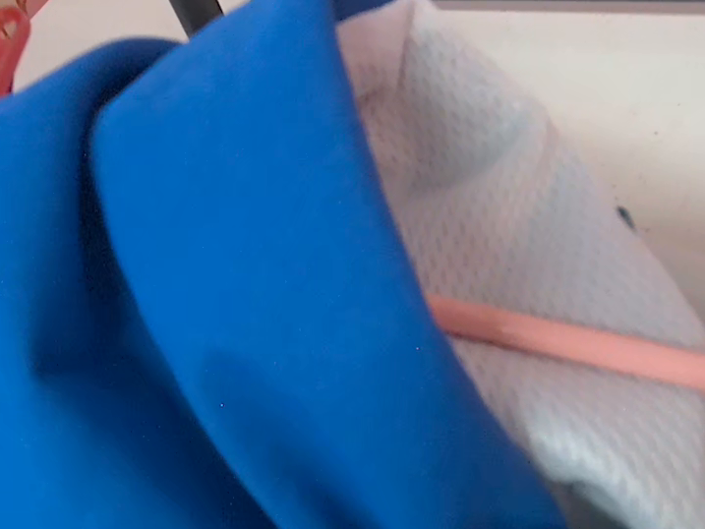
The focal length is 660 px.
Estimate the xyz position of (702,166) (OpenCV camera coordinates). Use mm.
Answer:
(144, -36, 301)

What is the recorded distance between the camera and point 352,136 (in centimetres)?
8.5

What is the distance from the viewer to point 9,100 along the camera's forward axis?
0.10 metres

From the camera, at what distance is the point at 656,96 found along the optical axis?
12.92 inches

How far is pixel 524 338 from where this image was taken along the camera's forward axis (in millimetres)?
85

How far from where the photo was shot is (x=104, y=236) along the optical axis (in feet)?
0.31

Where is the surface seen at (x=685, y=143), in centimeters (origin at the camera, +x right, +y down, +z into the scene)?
(14.1, -4.6, 31.0)

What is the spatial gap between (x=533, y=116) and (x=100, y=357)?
0.07m

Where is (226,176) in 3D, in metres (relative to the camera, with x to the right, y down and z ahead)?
(-0.017, -0.010, 0.087)

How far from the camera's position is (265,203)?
3.36 inches

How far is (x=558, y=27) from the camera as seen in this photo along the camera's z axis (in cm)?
37.2

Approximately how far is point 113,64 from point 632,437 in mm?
86

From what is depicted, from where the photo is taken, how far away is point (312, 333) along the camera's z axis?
0.261ft

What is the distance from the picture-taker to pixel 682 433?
0.270 feet

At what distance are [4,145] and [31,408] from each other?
0.117 feet
